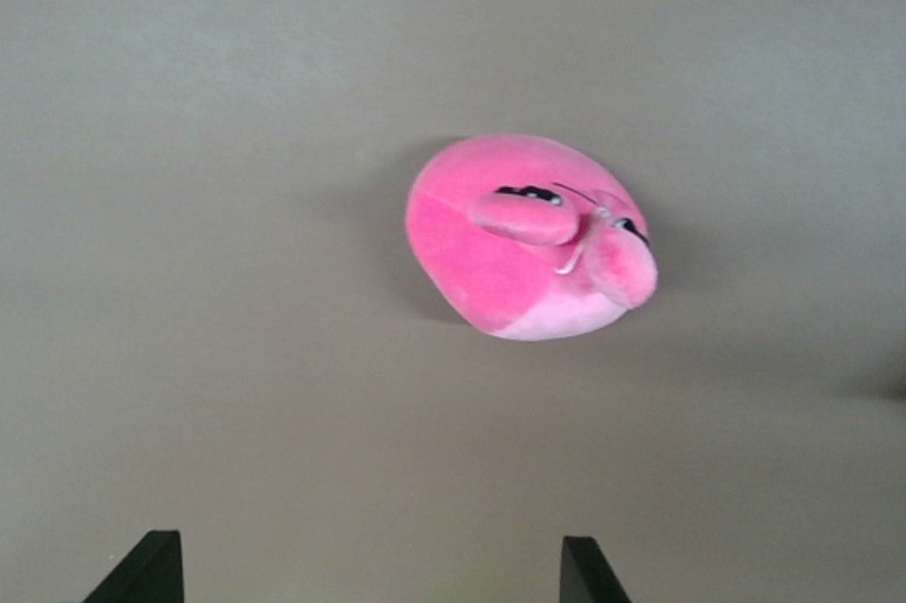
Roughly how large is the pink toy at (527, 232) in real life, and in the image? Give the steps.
Actual size ~ 16.3 cm
Edge pixels: (466, 140), (593, 331)
Size in the image = sqrt((593 - 466)**2 + (331 - 140)**2) = 229 px
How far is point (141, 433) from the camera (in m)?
0.631
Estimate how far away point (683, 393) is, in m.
0.575
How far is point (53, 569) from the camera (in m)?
0.690
